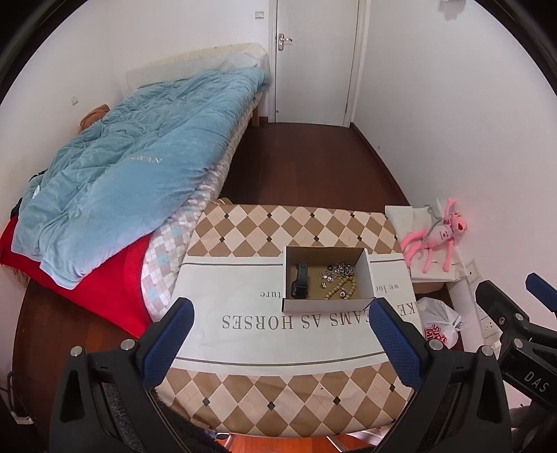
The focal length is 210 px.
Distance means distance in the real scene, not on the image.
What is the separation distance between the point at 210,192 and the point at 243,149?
124.5 centimetres

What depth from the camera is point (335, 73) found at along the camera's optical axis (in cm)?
168.6

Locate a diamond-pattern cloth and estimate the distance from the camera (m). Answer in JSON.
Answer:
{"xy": [264, 226], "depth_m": 0.570}

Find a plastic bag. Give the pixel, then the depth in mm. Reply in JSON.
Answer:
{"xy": [439, 324], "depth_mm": 638}

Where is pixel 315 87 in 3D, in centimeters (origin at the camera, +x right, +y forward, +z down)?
(37.7, 183.0, -157.4)

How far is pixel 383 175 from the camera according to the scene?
1.565 meters

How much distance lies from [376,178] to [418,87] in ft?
2.694

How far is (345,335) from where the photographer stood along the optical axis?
15.32 inches

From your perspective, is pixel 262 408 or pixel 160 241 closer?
pixel 262 408

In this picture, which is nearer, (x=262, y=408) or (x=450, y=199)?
(x=262, y=408)

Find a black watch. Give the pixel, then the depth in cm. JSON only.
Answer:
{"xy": [299, 280], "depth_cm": 41.5}

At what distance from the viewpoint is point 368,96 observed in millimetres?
1600

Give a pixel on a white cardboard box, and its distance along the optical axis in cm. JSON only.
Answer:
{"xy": [327, 304], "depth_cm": 38.1}

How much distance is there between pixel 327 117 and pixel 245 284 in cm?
228.9

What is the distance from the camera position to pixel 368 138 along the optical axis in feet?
5.901

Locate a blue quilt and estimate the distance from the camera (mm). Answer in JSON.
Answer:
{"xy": [132, 167], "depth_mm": 447}

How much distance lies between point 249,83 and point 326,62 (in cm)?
105.8

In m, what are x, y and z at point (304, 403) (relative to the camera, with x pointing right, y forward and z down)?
(0.045, 0.300, 0.303)

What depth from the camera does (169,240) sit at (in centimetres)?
49.6

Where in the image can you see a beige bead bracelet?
(343,289)

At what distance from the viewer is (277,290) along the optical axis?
1.485ft

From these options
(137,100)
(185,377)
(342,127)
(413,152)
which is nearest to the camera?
(185,377)

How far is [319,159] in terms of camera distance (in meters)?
1.671
